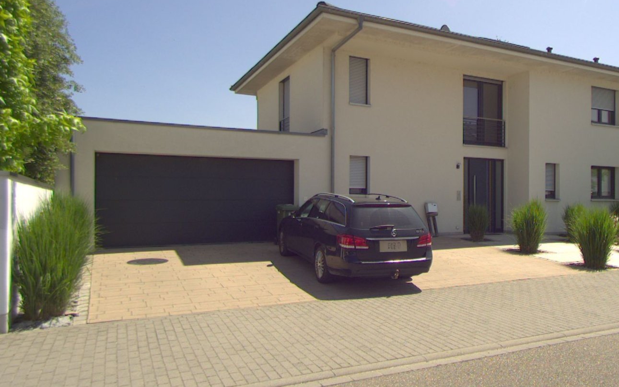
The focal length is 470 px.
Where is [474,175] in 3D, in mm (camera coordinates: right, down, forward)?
(5770, -609, 15937)

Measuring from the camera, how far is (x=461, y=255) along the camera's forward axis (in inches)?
430

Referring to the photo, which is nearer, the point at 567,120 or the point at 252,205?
the point at 252,205

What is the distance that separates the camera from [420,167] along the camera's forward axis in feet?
48.8

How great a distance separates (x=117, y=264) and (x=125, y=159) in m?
3.29

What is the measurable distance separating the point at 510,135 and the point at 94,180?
12.9m

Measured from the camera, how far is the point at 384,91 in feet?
47.3

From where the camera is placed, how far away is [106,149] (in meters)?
11.6

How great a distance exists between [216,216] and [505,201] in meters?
9.94

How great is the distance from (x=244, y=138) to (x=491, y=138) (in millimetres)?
9376

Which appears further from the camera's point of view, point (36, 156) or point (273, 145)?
point (273, 145)

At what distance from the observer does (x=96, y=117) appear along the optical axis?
1149cm

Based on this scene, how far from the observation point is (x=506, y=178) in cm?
1607

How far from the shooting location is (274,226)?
44.2 feet

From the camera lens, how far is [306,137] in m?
13.4

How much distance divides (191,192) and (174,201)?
491mm

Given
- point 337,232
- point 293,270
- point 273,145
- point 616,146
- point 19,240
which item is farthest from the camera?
point 616,146

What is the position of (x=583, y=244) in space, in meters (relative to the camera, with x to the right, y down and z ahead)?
(6.26, 1.12, 10.16)

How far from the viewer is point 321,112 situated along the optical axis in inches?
537

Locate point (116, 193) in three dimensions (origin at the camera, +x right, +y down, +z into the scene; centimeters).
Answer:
(-464, 0, 1212)

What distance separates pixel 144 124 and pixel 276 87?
656 cm

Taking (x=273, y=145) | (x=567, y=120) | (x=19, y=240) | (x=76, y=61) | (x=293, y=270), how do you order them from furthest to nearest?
(x=567, y=120) > (x=273, y=145) > (x=76, y=61) > (x=293, y=270) > (x=19, y=240)
